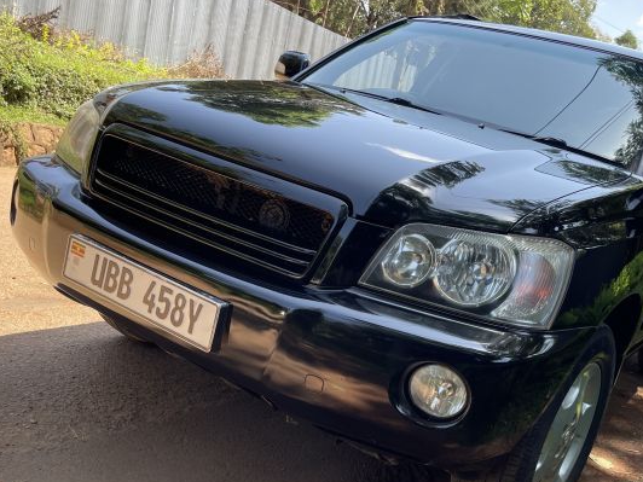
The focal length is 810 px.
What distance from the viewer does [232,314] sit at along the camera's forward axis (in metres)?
2.21

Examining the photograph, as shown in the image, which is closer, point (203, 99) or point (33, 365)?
point (203, 99)

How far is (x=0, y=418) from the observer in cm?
287

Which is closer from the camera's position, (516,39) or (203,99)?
(203,99)

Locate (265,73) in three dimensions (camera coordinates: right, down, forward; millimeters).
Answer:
(-1307, -3930, 19398)

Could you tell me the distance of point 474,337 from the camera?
206cm

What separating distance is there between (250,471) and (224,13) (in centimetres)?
1551

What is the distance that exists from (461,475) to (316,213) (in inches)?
33.3

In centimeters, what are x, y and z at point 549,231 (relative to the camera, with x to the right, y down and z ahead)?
(61, -3, 217)

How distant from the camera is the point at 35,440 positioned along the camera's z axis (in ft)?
9.08

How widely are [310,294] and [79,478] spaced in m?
1.04

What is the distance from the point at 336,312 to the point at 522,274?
508mm

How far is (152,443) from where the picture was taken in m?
2.89

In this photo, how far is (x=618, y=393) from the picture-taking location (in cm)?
469

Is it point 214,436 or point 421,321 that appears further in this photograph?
point 214,436

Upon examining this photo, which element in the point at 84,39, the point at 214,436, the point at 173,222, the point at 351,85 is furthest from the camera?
the point at 84,39

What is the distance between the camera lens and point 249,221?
7.66 ft

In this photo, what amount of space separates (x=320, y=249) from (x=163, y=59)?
14053mm

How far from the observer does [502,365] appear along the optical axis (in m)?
2.04

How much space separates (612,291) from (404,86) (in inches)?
58.6

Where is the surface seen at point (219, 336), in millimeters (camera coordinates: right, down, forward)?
(-278, 261, 2224)

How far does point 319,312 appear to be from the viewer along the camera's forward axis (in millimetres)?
2111

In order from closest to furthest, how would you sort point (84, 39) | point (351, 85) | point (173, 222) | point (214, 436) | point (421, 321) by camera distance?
point (421, 321)
point (173, 222)
point (214, 436)
point (351, 85)
point (84, 39)
